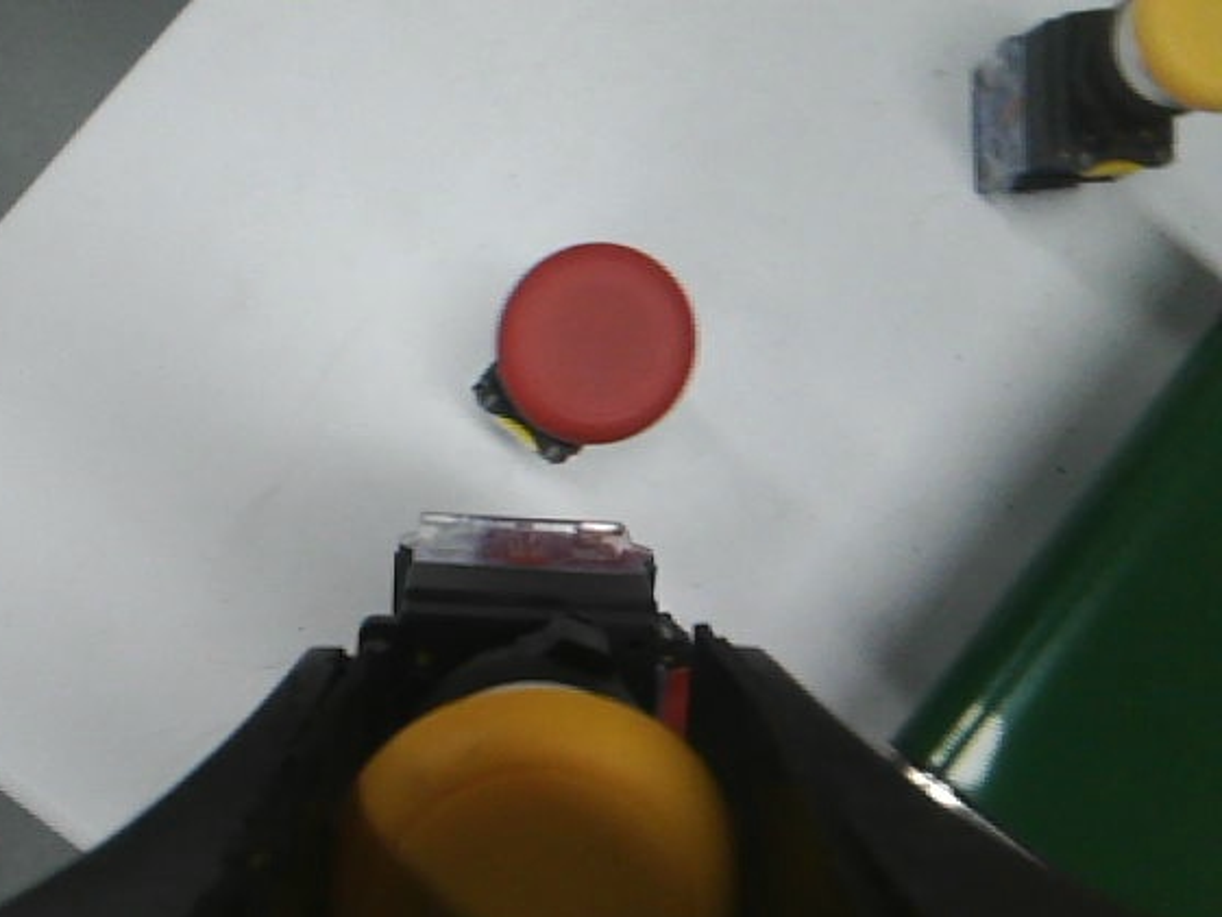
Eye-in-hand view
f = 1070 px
I'm wondering whether the red button at 595,353 is less wide than 50 millimetres. Reply YES or NO.
Answer:
YES.
How do the yellow button at 536,872 and the red button at 595,353 compare, which is closer to the camera?
Answer:
yellow button
